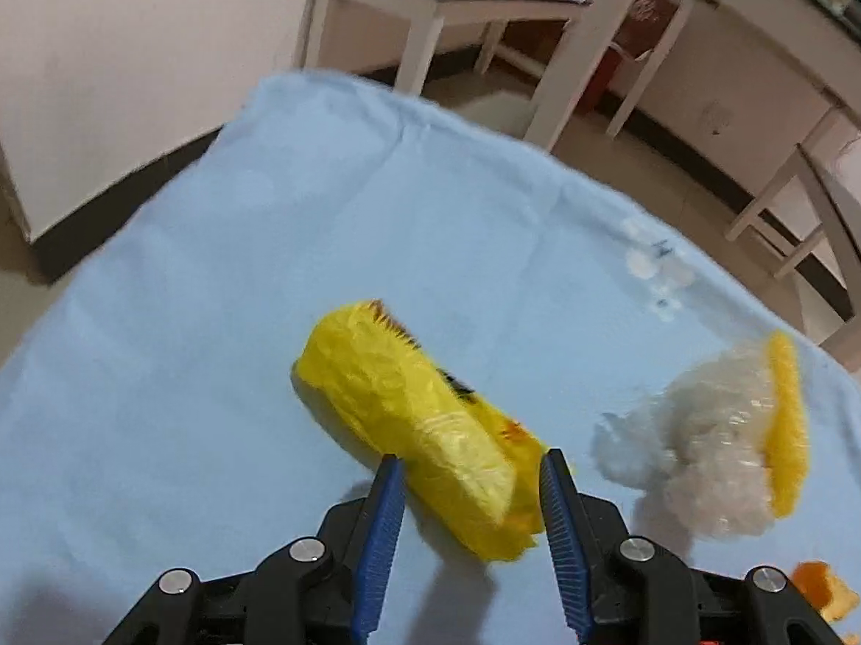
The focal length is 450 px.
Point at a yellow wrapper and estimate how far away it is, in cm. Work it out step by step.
Position in the image: (471, 462)
Endpoints: (326, 315), (539, 531)
Size in pixels = √((539 - 326)² + (531 - 315)²) = 303 px
Real size ≈ 8.9 cm
Depth = focal length × real size / size in pixels = 450 × 8.9 / 303 = 13.2 cm
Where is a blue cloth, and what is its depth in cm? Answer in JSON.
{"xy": [144, 435], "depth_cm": 11.0}
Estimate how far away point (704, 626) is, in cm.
6.4
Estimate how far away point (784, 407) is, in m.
0.157
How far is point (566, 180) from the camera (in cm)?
23.1
